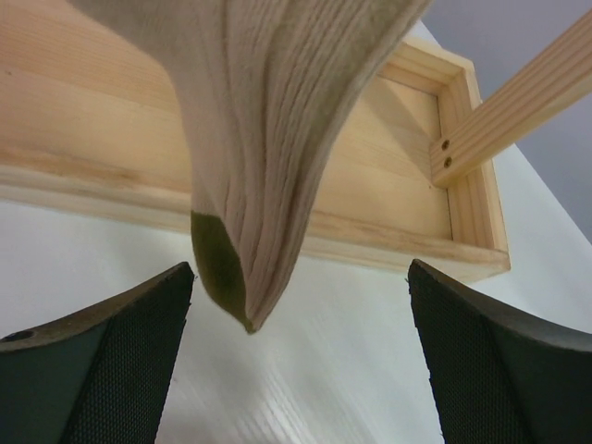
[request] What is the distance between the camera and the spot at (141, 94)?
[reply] 11.3 inches
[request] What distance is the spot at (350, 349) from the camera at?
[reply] 10.8 inches
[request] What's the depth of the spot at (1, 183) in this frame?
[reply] 8.3 inches
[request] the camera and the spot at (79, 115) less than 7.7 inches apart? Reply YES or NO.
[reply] NO
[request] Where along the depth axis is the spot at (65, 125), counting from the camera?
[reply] 10.1 inches
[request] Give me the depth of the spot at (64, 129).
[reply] 10.1 inches
